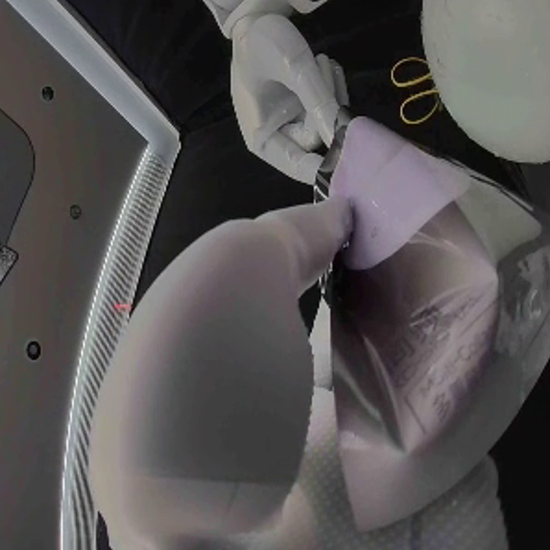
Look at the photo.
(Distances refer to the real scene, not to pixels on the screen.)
Measured point to point, the point at column 220, row 56 and the point at column 264, row 189 are 0.691 metres apart.
Of the point at column 264, row 189 and the point at column 233, row 161, the more distant from the viewpoint is the point at column 233, row 161.
The point at column 100, row 358 appears at a camera distance of 1.073 metres.
The photo places the point at column 220, row 56 at a depth of 1.097 metres.
Looking through the camera, the point at column 71, row 296 is about 1.004 metres away.
Looking through the camera, the point at column 235, row 144 is about 1.179 metres away.
The vector from the point at column 71, row 296 to the point at column 183, row 224 has a length of 0.656 metres.
